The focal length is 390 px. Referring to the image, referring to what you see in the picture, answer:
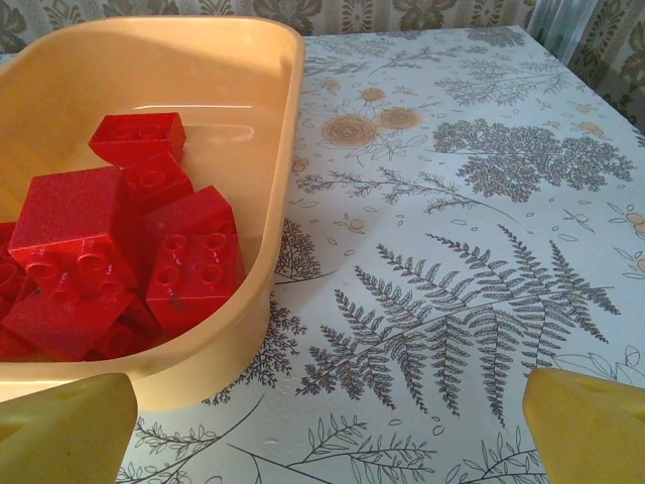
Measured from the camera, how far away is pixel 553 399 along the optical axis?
0.273ft

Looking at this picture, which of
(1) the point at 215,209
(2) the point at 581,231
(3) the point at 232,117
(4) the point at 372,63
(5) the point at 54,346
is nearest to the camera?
(5) the point at 54,346

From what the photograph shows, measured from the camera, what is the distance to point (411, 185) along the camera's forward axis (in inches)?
9.79

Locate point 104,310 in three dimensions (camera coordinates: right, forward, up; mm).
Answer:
(-83, 147, -26)

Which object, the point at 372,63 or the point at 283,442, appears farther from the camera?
the point at 372,63

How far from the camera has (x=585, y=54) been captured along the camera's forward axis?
408mm

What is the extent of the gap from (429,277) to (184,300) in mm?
120

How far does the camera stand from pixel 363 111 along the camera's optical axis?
0.304 metres

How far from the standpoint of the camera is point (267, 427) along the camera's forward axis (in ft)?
0.507

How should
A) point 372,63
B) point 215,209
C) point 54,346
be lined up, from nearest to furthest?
point 54,346, point 215,209, point 372,63

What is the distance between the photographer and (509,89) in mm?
328

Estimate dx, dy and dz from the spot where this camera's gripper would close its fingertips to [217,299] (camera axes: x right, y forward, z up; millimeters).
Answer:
(-42, 54, 14)

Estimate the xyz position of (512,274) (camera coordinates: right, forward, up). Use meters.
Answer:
(0.097, 0.203, -0.017)

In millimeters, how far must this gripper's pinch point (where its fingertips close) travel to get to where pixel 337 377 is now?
78

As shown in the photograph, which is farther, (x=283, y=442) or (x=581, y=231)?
(x=581, y=231)

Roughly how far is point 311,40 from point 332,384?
1.129 ft

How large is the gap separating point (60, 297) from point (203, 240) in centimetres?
5.5

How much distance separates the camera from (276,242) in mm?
131

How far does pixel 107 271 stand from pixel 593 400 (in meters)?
0.148

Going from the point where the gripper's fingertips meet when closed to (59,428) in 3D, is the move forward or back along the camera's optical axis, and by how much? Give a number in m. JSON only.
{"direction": "back", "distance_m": 0.024}

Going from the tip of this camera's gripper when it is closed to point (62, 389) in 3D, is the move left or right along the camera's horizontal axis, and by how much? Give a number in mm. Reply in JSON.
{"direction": "left", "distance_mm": 56}

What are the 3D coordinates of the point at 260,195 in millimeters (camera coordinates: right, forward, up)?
(-39, 236, 28)

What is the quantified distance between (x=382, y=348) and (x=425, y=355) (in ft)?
0.063

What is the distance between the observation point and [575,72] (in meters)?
0.423

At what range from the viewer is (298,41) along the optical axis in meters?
0.231

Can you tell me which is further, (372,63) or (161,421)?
(372,63)

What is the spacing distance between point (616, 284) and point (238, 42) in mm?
268
